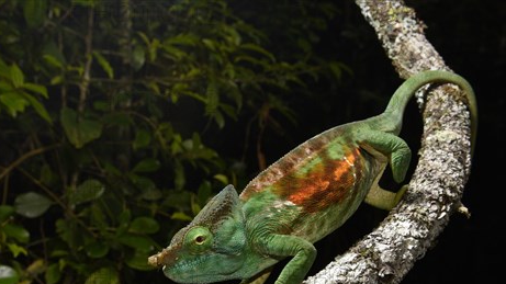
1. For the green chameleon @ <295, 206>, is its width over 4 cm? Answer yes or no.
Yes
